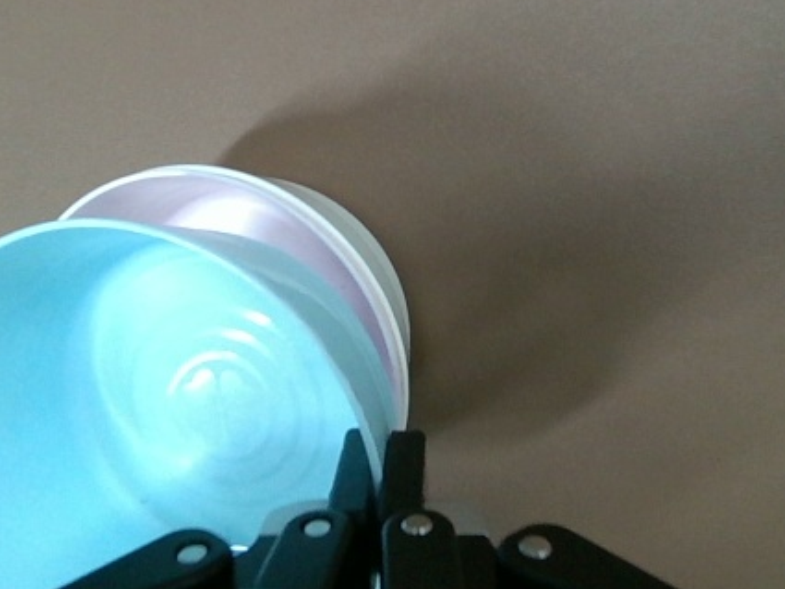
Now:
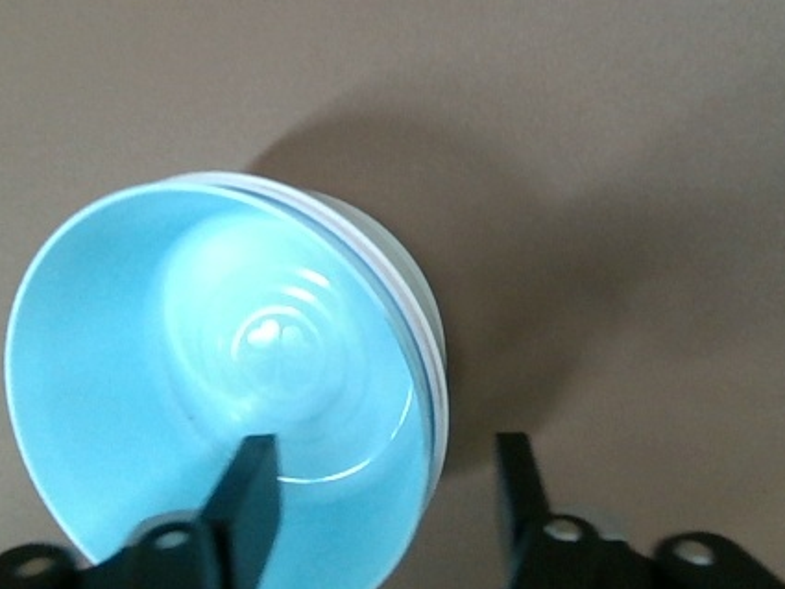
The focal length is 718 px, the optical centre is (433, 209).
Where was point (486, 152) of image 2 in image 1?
[454, 149]
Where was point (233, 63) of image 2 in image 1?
[213, 67]
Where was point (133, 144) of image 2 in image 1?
[119, 146]
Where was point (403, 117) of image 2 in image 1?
[375, 116]
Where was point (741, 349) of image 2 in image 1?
[693, 330]
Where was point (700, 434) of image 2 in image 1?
[657, 410]
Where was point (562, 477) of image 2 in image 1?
[530, 452]
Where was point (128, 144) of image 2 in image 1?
[113, 146]
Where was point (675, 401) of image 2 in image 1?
[633, 379]
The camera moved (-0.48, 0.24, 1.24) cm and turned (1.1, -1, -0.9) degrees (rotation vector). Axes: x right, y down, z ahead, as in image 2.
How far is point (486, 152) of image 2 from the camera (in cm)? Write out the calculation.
Match in image 1: (454, 149)
Lens distortion: small
Corrected for the turn = (454, 149) rotated by (-1.1, 1, 0.9) degrees = (467, 163)
Parallax in x = 467 - 486 = -19 px
Pixels from centre = 467 - 433 = 34 px
Depth = (focal length * move right - pixels from centre * move ahead) / parallax = (718 * (-0.48) - 34 * 1.24) / (-19) = (-344.64 - 42.16) / (-19) = -386.8 / (-19) = 20.4 cm
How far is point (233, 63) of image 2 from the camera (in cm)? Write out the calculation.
Match in image 1: (213, 67)
Lens distortion: small
Corrected for the turn = (213, 67) rotated by (-1.1, 1, 0.9) degrees = (230, 79)
Parallax in y = 79 - 63 = 16 px
Pixels from centre = 79 - 209 = -130 px
Depth = (focal length * move down - pixels from centre * move ahead) / parallax = (718 * 0.24 - (-130) * 1.24) / 16 = (172.32 - (-161.2)) / 16 = 333.52 / 16 = 20.8 cm
